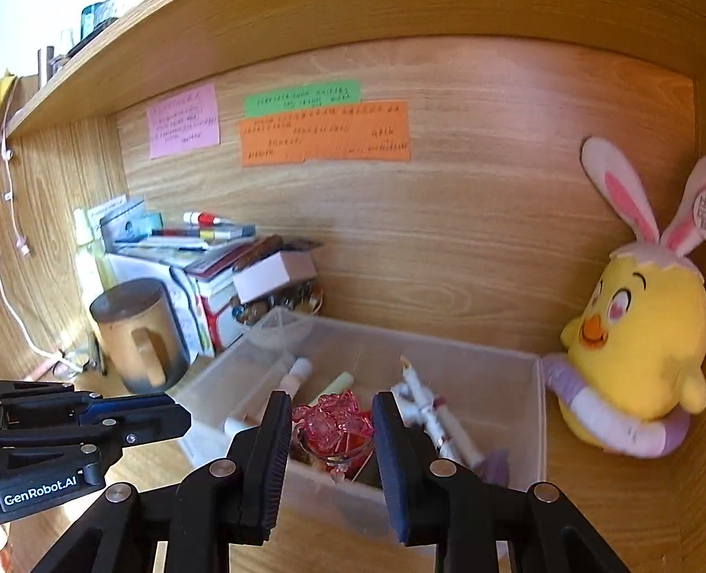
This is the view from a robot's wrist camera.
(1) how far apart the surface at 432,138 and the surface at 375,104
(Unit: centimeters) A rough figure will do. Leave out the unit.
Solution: 7
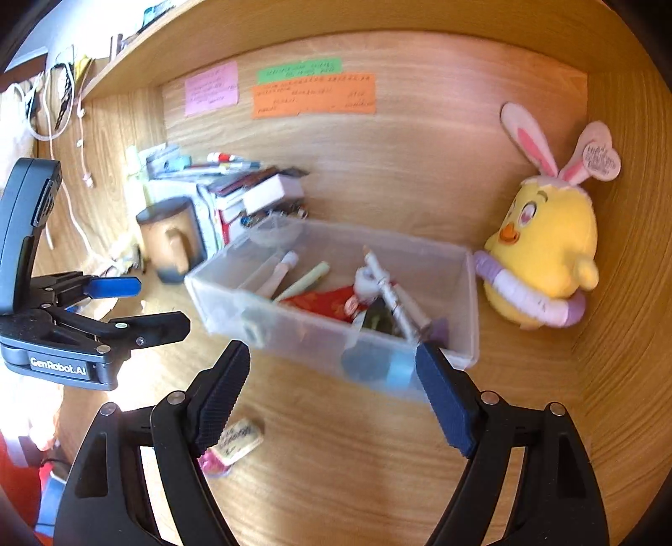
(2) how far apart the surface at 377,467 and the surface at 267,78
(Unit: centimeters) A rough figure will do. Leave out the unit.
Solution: 52
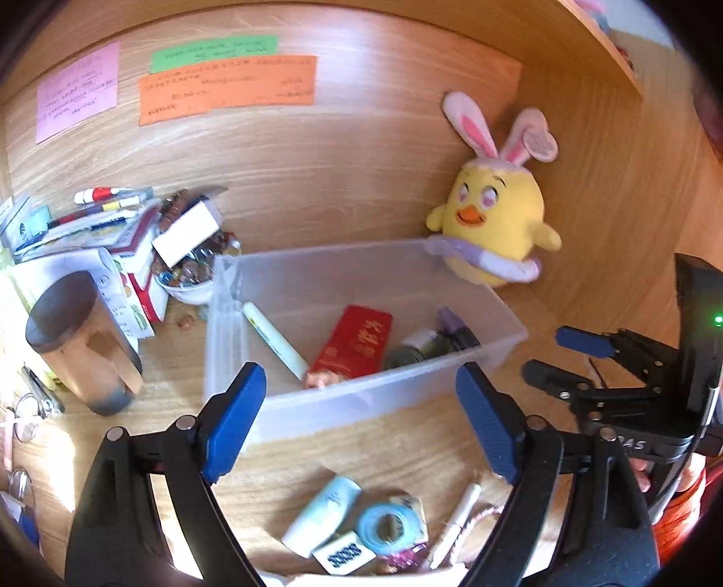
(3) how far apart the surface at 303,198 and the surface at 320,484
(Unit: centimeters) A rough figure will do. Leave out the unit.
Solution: 32
